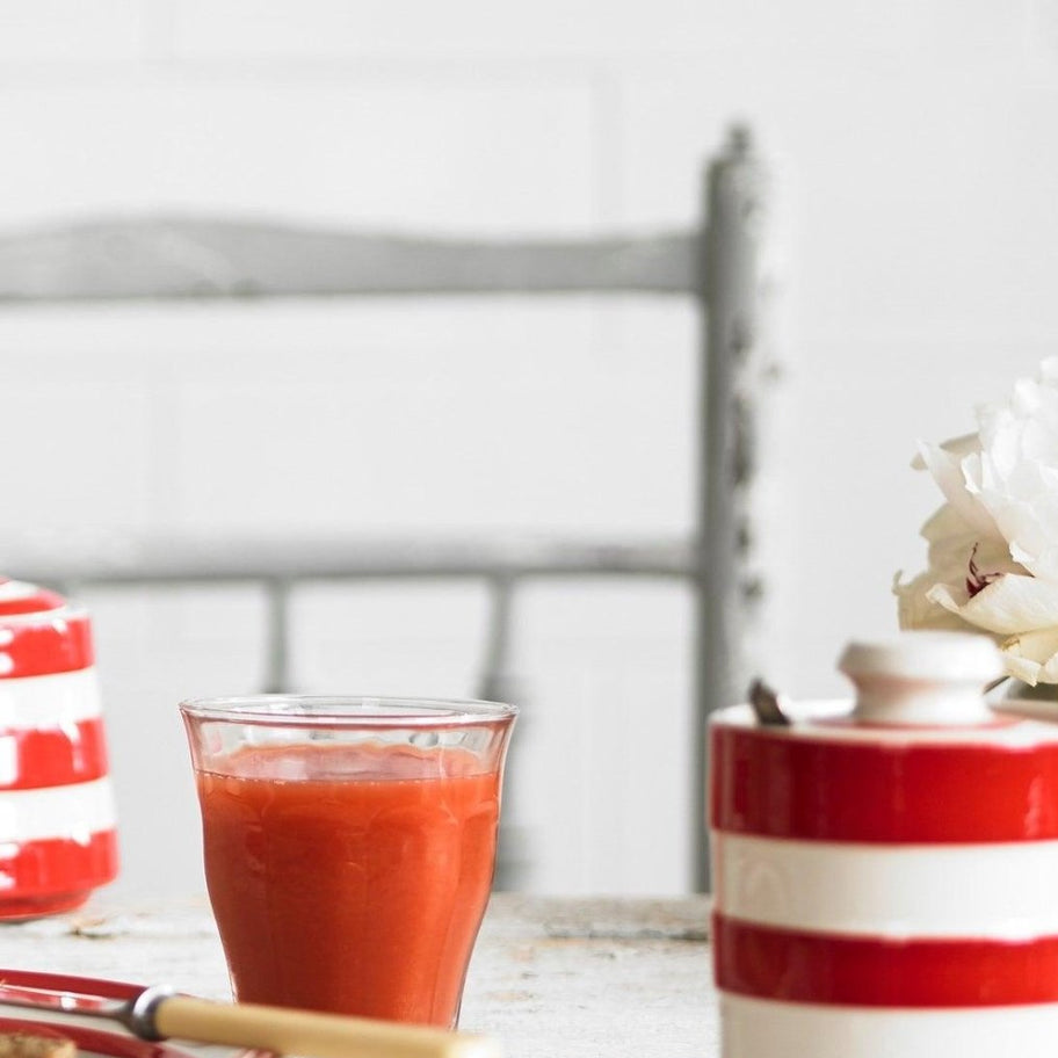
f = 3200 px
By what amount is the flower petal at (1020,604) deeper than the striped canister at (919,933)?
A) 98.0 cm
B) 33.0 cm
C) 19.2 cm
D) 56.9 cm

C

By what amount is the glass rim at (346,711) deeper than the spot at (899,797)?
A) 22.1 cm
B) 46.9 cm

A

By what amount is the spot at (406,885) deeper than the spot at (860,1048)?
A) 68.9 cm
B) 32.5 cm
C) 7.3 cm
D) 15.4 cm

D

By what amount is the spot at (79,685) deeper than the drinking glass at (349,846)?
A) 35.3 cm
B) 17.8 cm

B

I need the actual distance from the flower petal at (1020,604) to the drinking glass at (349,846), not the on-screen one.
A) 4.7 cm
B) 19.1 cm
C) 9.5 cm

B

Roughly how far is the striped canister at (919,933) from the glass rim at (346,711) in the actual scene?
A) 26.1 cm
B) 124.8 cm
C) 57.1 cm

A

